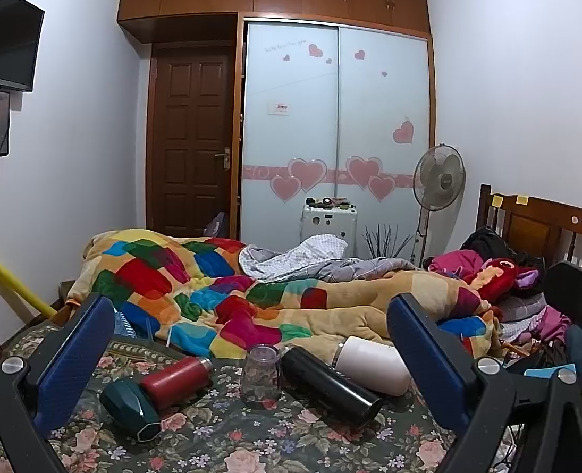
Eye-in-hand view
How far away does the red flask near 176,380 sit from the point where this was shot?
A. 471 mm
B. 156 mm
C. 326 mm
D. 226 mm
A
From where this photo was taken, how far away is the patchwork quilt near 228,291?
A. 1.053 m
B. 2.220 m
A
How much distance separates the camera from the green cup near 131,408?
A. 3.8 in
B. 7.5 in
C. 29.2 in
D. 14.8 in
D
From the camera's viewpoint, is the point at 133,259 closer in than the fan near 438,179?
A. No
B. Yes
B
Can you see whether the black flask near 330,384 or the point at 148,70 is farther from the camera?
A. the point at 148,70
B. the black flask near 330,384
A
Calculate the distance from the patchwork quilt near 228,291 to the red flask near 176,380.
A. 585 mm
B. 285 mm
A
